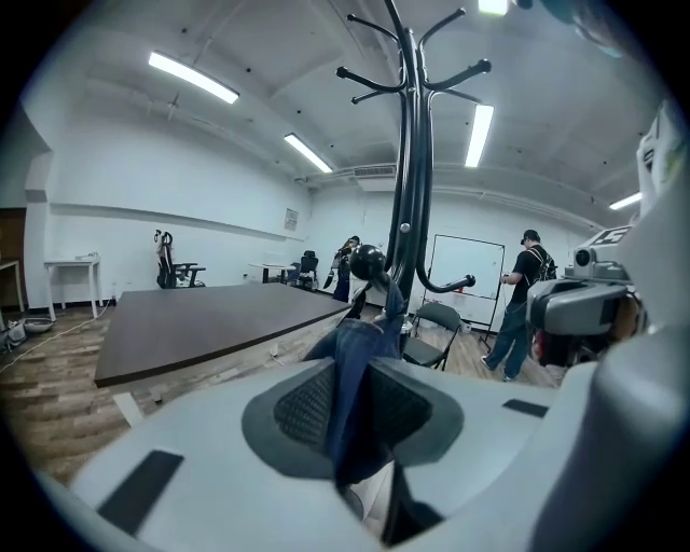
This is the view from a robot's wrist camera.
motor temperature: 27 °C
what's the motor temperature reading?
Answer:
the motor temperature is 27 °C.
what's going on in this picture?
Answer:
a wrist camera view of a white-walled room with a big dark table, a black coat rack up close, some chairs and a couple of people in the background.
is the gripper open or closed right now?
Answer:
looks closed on some blue fabric
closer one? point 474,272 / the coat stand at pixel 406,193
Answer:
The coat stand at pixel 406,193.
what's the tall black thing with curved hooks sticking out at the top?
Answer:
it's a coat rack.
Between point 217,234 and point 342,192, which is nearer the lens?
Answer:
Point 217,234.
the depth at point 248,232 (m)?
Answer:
3.16 m.
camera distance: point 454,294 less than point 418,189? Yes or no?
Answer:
No.
